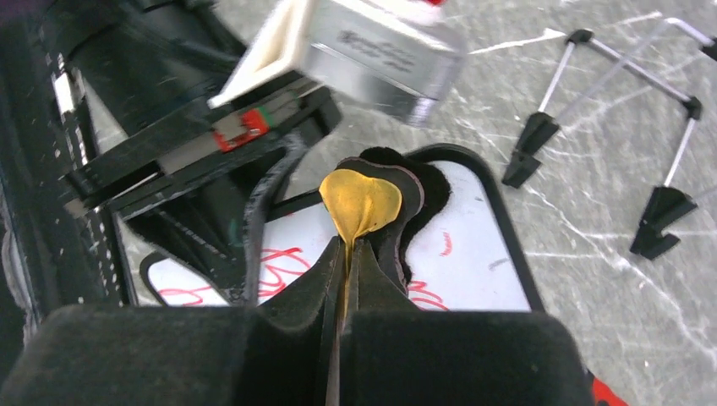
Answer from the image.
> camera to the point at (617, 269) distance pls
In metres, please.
0.355 m from the camera.
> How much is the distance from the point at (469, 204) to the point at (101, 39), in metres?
Estimated: 0.143 m.
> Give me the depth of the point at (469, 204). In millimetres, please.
Around 147 mm.
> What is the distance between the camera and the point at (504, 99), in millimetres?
Close to 343 mm.
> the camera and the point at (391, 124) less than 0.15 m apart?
Nope
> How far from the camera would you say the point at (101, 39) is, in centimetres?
Approximately 12.1 cm.
